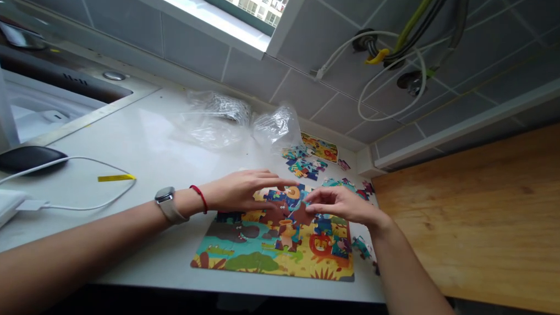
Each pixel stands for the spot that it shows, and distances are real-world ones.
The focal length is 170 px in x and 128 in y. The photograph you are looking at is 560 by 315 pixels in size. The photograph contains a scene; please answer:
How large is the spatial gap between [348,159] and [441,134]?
0.900 feet

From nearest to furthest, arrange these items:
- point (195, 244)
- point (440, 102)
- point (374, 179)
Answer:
point (195, 244) → point (440, 102) → point (374, 179)

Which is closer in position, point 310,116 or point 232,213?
point 232,213

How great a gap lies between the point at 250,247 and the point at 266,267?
5.0 centimetres

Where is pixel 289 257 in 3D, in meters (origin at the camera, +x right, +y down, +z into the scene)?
(0.019, 0.246, 0.330)

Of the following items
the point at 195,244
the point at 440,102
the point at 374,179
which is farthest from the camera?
the point at 374,179

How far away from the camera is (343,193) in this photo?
1.014 ft

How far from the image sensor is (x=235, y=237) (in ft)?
1.05

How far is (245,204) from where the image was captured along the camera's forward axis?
0.29 metres

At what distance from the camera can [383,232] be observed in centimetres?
27.5

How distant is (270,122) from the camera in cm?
41.7

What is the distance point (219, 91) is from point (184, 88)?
3.75 inches

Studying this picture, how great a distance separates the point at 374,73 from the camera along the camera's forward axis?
1.257 ft

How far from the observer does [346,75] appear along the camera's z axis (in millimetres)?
396

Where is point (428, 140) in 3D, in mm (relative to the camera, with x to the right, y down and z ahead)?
(396, -59, 419)

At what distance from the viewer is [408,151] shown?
0.46 meters

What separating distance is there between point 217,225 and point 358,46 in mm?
549

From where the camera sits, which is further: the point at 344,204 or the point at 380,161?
the point at 380,161

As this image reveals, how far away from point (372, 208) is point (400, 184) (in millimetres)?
267

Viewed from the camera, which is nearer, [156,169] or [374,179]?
[156,169]

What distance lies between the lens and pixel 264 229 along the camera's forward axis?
0.35m

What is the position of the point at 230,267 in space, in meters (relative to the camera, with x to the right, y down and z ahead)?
(-0.077, 0.232, 0.291)

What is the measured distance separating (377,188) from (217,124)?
1.825ft
